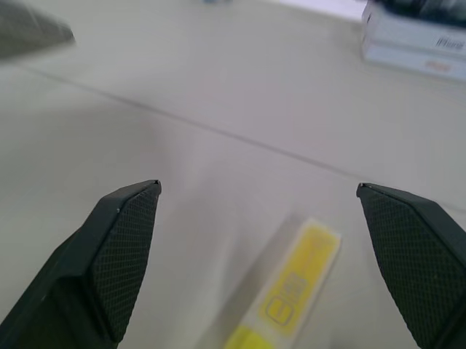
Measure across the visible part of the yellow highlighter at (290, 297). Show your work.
Actual span ~ 2.5 cm
Edge pixels: (266, 281), (310, 310)
Apparent span = sqrt((310 - 266)**2 + (310 - 281)**2) = 53 px
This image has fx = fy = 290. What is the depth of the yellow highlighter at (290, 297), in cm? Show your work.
Distance from the camera = focal length * actual span / apparent span = 290 * 2.5 / 53 = 13.7 cm
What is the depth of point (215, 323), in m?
0.132
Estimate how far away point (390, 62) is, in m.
0.375
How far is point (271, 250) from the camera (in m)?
0.165
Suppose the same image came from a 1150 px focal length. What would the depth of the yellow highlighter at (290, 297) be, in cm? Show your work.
Distance from the camera = focal length * actual span / apparent span = 1150 * 2.5 / 53 = 54.2 cm
